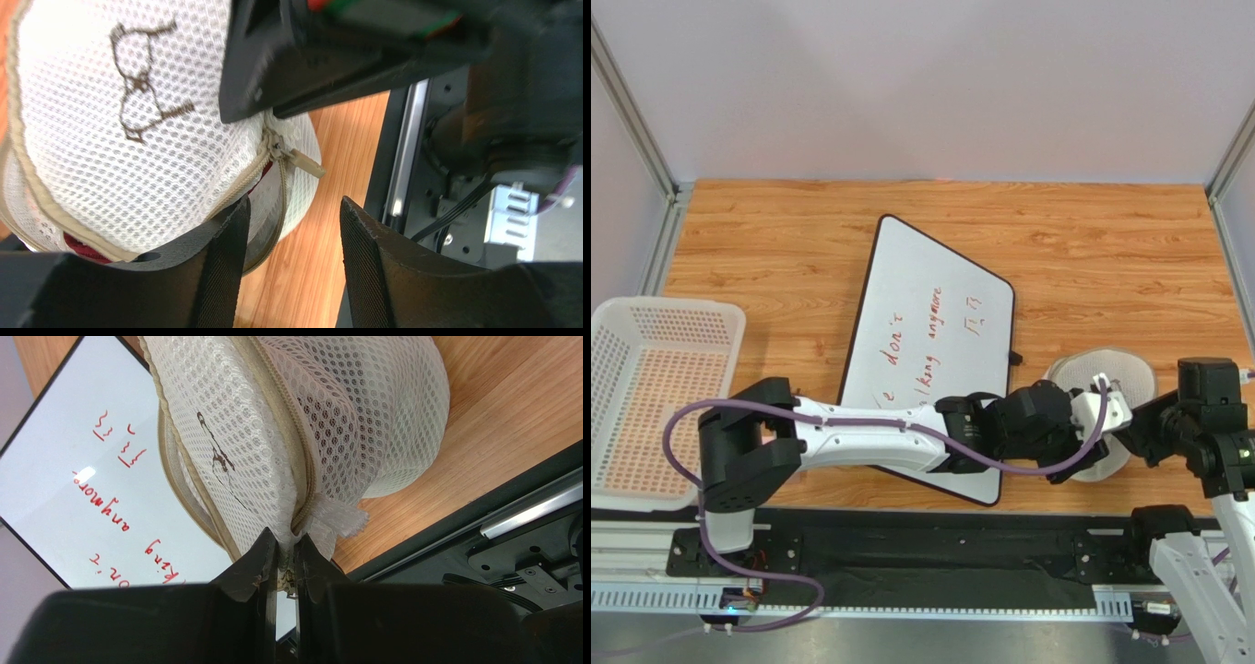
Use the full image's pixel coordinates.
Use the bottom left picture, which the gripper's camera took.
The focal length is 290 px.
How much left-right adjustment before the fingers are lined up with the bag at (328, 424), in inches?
right: 0.7 inches

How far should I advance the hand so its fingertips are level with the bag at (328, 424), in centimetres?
1.8 centimetres

